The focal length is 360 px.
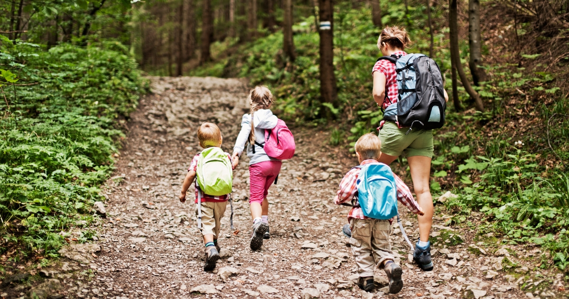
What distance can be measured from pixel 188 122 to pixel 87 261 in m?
6.15

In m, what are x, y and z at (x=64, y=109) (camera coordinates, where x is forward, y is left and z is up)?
(6.89, 4.22, 0.77)

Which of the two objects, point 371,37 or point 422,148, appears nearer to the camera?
point 422,148

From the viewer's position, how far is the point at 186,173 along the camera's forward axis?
7.00 metres

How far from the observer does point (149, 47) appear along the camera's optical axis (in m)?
28.5

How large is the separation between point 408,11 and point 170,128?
825cm

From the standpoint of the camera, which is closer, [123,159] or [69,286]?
[69,286]

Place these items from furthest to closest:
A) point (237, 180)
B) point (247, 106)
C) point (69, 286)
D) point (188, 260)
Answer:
point (247, 106)
point (237, 180)
point (188, 260)
point (69, 286)

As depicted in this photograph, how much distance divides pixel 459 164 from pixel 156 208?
4754 mm

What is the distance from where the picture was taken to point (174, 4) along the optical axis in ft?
75.2

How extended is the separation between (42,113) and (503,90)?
8283 millimetres

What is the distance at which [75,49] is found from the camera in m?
8.63

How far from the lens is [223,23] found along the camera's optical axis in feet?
89.4

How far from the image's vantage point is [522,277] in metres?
3.32

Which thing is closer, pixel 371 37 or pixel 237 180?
pixel 237 180

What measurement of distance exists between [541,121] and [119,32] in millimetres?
10536

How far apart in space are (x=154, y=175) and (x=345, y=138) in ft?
13.3

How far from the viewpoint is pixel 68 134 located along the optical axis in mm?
6164

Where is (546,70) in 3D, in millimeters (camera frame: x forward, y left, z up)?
(6039, -4402, 1335)

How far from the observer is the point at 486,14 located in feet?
27.5

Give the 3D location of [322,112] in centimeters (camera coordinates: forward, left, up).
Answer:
(895, -94, 93)

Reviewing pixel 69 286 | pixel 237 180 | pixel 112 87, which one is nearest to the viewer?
pixel 69 286

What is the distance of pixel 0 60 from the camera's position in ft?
14.6
